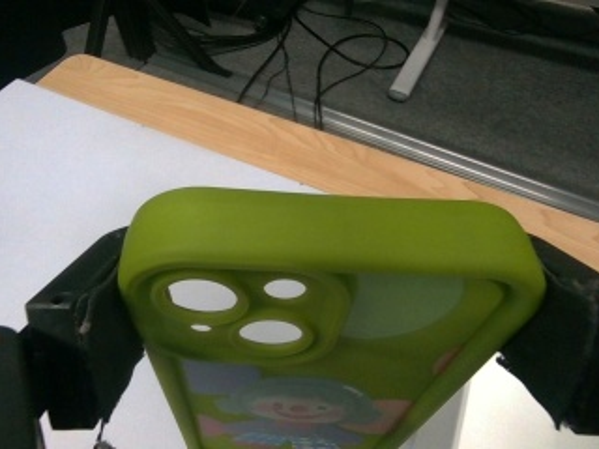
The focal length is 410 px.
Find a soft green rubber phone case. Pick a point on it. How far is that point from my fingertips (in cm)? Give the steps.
Where the fingertips would meet: at (304, 247), depth ≈ 11.2 cm
Soft green rubber phone case: at (324, 305), depth ≈ 7.4 cm
Ahead = object depth - fingertip depth = 7.4 - 11.2 = -3.8 cm
Right of the fingertips ≈ 0.1 cm
Down from the fingertips ≈ 0.8 cm
Total distance = √(ahead² + right² + down²) = √((-3.8)² + 0.1² + 0.8²) = 3.9 cm
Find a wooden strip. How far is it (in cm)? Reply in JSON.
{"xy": [347, 169], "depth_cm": 45.5}
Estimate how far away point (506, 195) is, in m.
0.430
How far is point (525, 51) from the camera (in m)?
1.528
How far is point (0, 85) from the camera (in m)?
1.252
